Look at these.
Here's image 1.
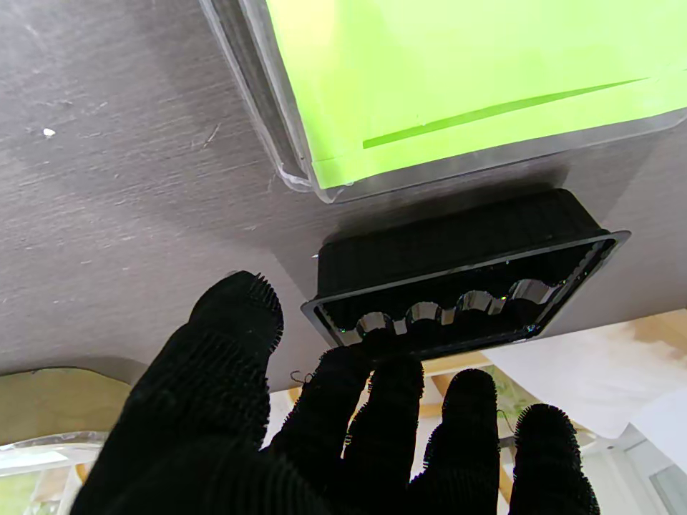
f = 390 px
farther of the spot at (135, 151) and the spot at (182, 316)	The spot at (182, 316)
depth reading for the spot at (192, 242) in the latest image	18.6 centimetres
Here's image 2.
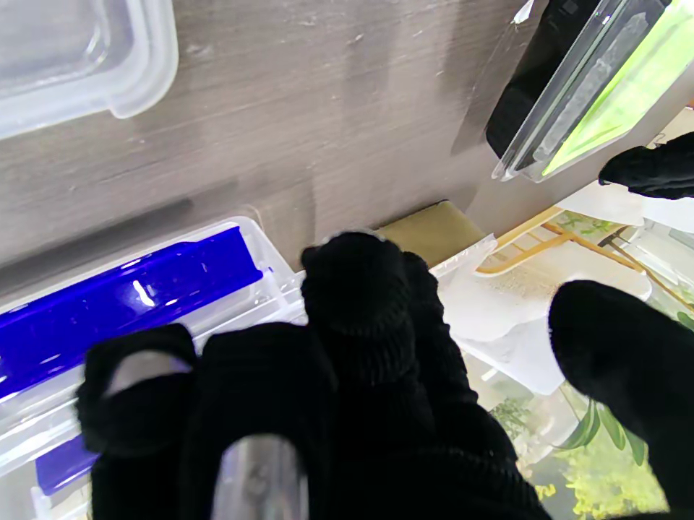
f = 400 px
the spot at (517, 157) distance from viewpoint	27.1 centimetres
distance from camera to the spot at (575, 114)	23.4 centimetres
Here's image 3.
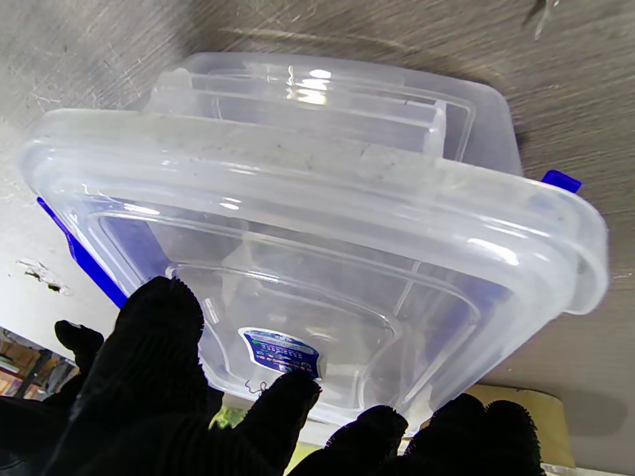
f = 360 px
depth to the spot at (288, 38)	12.1 centimetres
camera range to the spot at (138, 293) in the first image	22.1 centimetres
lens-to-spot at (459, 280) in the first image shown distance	20.4 centimetres
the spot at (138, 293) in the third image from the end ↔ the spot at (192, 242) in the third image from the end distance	6.3 centimetres
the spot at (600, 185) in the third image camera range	13.4 centimetres
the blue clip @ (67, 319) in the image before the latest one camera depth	15.4 centimetres
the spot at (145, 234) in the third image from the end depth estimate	17.5 centimetres
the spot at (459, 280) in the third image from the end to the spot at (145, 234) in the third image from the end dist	15.3 centimetres
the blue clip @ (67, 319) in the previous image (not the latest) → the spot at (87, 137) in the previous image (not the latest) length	7.1 centimetres
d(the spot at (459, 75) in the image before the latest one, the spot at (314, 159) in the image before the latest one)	10.0 centimetres
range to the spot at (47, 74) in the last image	16.0 centimetres
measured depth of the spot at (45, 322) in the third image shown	53.9 centimetres
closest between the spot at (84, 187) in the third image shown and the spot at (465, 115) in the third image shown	The spot at (84, 187) in the third image shown
